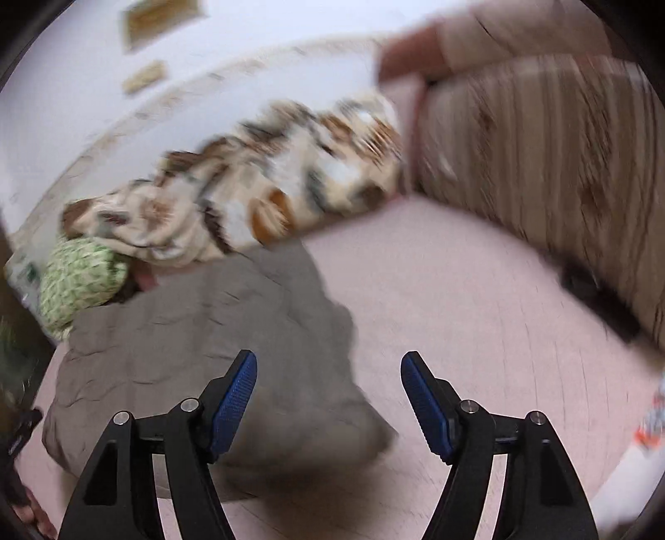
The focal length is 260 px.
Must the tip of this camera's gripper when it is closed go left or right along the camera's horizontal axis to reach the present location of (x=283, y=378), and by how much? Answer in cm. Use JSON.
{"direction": "left", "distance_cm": 3.7}

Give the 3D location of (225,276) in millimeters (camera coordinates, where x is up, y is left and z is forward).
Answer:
(12, 125, 293)

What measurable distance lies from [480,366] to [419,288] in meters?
0.16

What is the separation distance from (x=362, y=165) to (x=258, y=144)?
30.7 cm

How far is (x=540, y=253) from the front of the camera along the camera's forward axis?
0.33 metres

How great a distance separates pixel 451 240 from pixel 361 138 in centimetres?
36.4

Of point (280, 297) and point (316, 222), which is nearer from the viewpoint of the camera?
point (280, 297)

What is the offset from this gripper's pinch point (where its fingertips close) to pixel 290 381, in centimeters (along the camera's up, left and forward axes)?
(-3.7, 3.0, 5.8)

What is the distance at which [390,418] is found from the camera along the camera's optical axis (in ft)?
0.72

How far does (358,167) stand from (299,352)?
516 mm

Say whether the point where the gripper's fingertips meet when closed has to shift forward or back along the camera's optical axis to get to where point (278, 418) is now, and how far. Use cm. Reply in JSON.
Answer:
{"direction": "forward", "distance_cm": 3.6}

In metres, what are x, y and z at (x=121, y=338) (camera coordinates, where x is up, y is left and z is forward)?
(-0.069, 0.272, 0.250)

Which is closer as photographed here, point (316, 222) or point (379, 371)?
point (379, 371)

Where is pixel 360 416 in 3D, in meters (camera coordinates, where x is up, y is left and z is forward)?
(-0.089, -0.022, 0.158)

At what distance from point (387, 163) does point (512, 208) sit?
31.8 cm

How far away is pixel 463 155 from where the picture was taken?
0.45 metres

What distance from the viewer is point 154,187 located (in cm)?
58.3

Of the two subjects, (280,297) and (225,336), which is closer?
(225,336)

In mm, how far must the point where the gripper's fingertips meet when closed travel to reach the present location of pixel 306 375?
67

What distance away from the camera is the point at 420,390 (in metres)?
0.09

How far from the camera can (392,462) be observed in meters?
0.18

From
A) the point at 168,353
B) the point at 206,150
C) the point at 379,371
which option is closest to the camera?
the point at 168,353

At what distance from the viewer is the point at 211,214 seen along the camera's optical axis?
555 millimetres

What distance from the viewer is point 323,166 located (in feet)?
1.85

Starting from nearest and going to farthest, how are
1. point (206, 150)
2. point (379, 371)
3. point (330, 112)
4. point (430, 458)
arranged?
1. point (430, 458)
2. point (379, 371)
3. point (206, 150)
4. point (330, 112)

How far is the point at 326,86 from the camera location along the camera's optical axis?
698 millimetres

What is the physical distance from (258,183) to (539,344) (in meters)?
0.62
